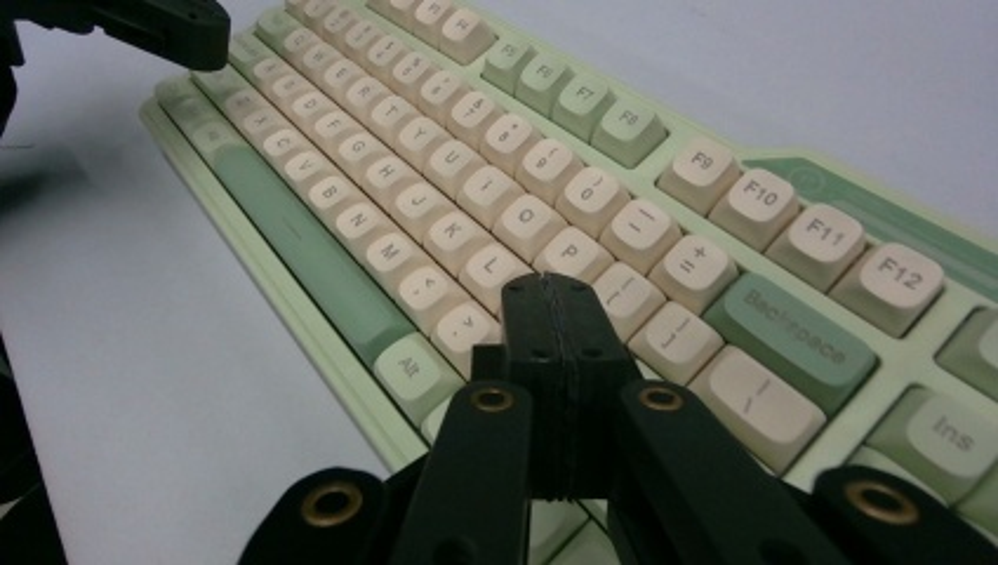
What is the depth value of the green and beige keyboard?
7.1 in.
